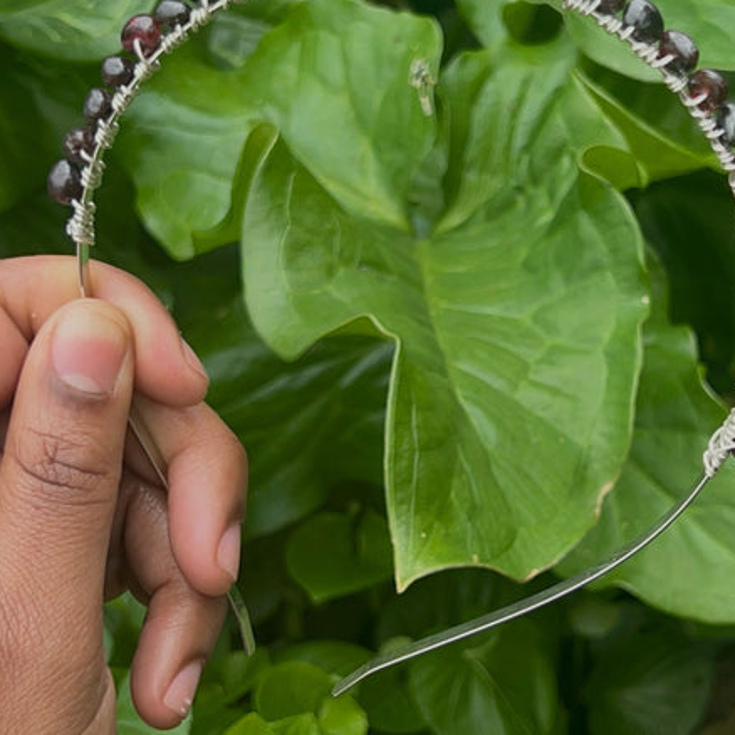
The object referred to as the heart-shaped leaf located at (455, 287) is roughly 11.6 centimetres long.
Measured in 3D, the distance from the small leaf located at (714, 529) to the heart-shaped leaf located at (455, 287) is 7.3 centimetres.
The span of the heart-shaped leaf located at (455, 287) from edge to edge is 7.3 centimetres.
